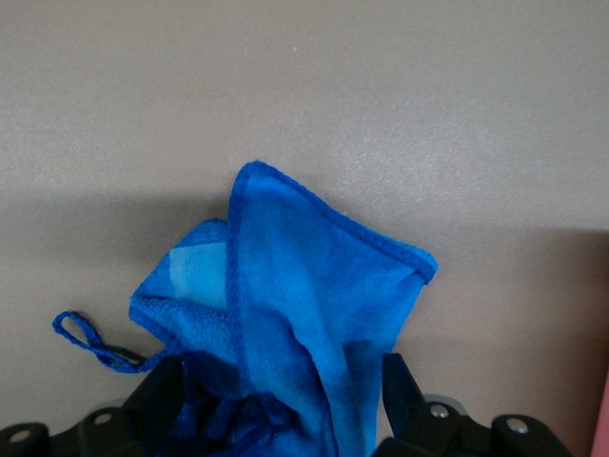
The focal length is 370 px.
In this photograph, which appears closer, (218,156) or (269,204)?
(269,204)

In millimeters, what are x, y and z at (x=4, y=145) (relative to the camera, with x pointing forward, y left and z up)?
(158, 131, 37)

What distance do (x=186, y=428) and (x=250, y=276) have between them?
0.230 feet

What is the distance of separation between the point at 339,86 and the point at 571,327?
152 millimetres

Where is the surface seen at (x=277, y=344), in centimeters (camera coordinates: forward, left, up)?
(13.7, 1.1, -4.2)

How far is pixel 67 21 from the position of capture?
0.502ft

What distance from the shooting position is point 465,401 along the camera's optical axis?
17.1cm

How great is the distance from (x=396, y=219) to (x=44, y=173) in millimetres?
155

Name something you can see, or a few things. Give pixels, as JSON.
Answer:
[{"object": "matching blue string", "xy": [87, 342]}]

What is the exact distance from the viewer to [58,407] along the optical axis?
6.67 inches

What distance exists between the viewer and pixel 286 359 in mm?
138

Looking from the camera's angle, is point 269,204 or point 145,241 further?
point 145,241

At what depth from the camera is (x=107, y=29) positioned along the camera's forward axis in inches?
6.04

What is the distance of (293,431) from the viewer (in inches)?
5.64

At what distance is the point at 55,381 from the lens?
0.552 feet

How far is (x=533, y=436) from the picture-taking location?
0.093 meters

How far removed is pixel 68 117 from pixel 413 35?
0.152 m

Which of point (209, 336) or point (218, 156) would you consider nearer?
point (209, 336)
